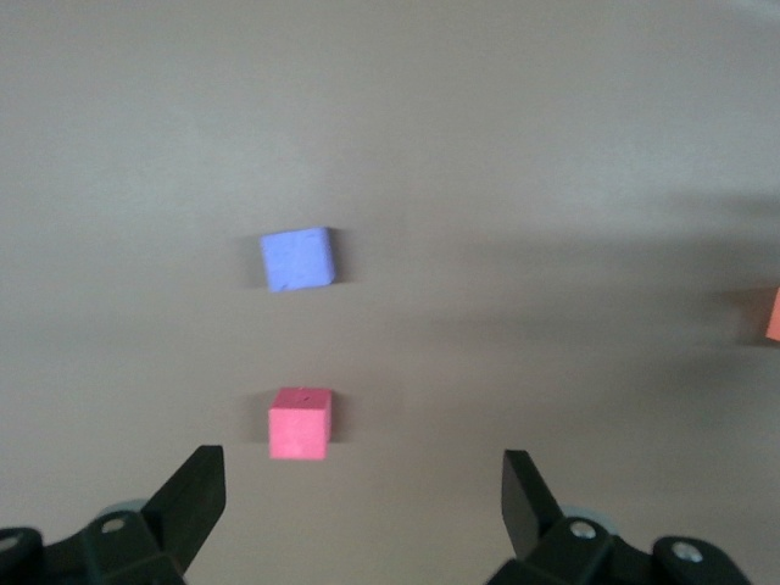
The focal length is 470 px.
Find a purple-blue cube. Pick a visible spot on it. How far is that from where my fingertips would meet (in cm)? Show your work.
Where the fingertips would meet: at (364, 476), depth ~ 16.4 cm
Purple-blue cube: at (295, 260), depth ~ 48.0 cm
Forward = object depth - fingertip depth = 48.0 - 16.4 = 31.6 cm
Right of the fingertips ~ -8.9 cm
Down from the fingertips ~ -10.0 cm
Total distance = sqrt(forward**2 + right**2 + down**2) = sqrt(31.6**2 + (-8.9)**2 + (-10.0)**2) = 34.3 cm
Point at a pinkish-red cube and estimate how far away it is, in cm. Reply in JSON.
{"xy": [297, 424], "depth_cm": 51.4}
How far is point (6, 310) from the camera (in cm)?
53.8
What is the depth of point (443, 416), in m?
0.58
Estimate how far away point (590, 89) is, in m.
0.51
